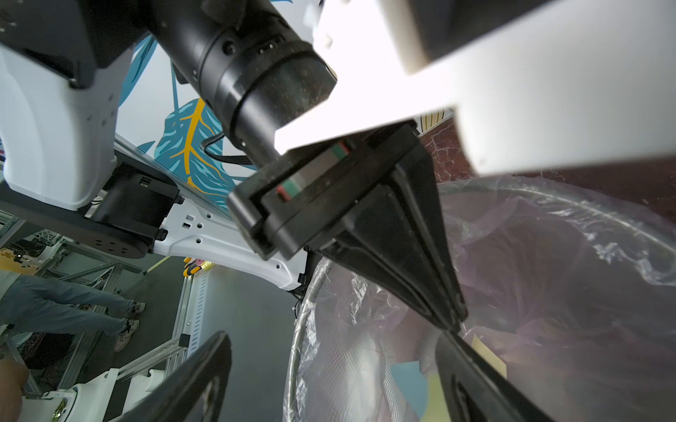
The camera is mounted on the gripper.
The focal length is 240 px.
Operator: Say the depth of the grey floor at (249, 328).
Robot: about 56.8 centimeters
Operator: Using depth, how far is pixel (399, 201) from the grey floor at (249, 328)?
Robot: about 58.7 centimeters
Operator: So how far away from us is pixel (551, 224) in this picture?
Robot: about 14.9 centimeters
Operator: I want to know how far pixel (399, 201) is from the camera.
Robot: about 10.1 centimeters
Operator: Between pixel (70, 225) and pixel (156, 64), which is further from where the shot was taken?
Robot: pixel (156, 64)
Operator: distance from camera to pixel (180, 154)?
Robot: about 55.6 centimeters
